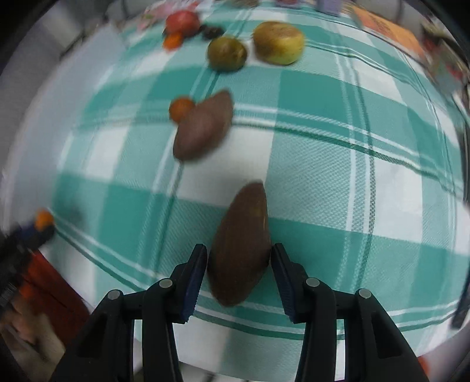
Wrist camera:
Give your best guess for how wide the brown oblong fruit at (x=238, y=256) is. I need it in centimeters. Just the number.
3.5
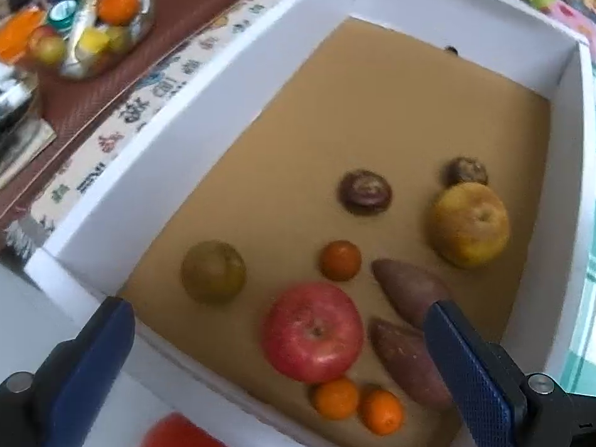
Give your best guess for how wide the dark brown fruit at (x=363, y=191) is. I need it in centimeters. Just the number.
4.5
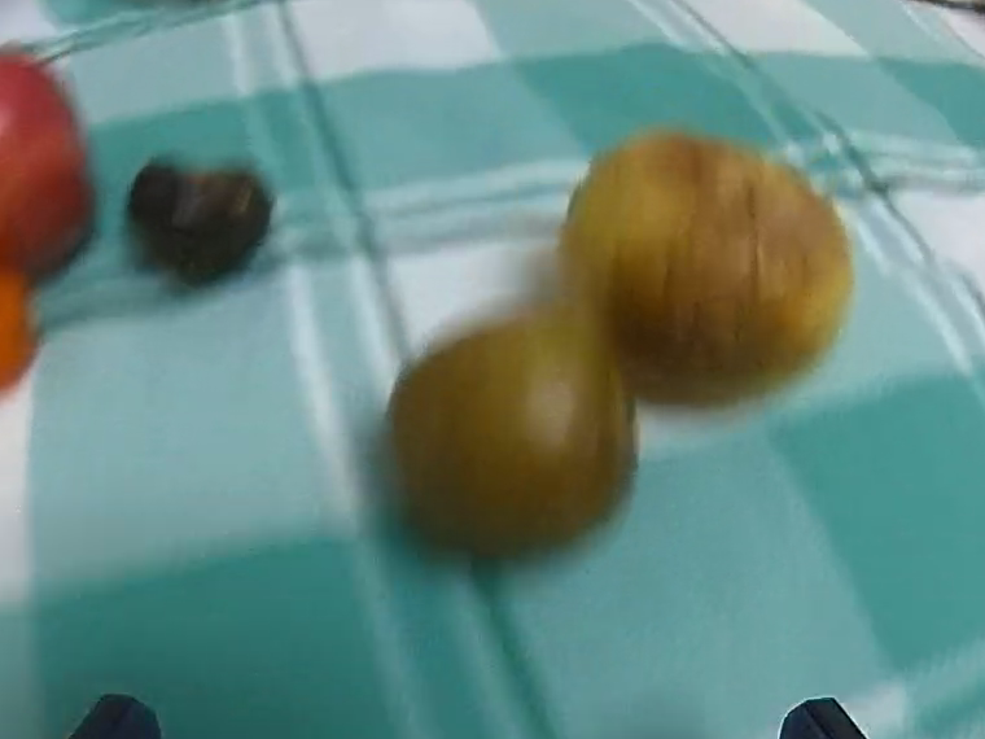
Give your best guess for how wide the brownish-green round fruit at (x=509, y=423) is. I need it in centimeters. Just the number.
4.4
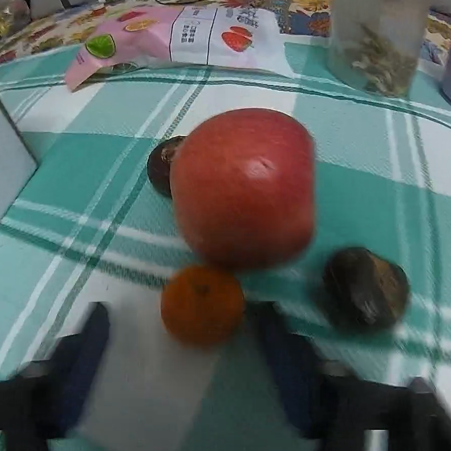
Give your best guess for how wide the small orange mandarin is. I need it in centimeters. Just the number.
3.1
